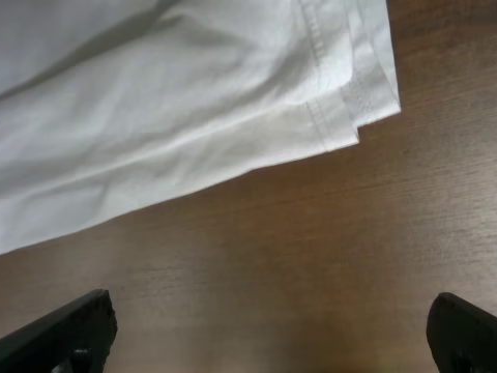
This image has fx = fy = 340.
Estimate the left/right move needed to align the gripper with the white cloth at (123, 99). A rough figure will do. Write numbers in words.
left one hundred millimetres
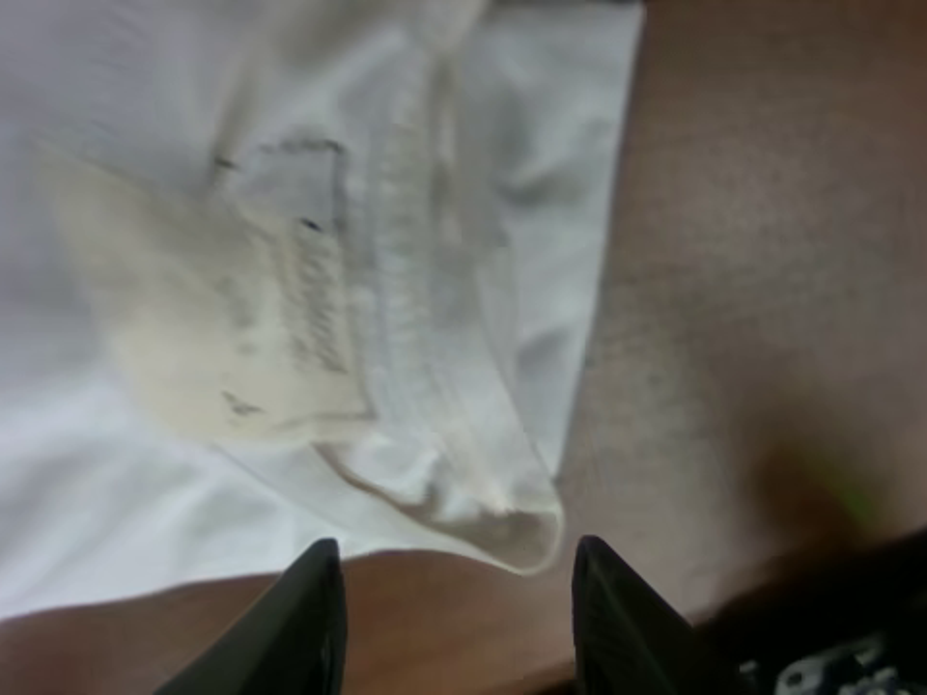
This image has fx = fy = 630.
Estimate the left/right move needed to align the gripper with the white fabric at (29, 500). A rough figure will do. Write numbers in words.
left one hundred twenty-two millimetres
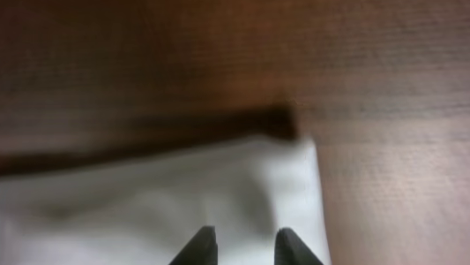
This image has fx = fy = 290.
Estimate the left/right move needed to align the gripper with the white fabric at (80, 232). A rough figure will do. Write numbers in words.
left eighty-six millimetres
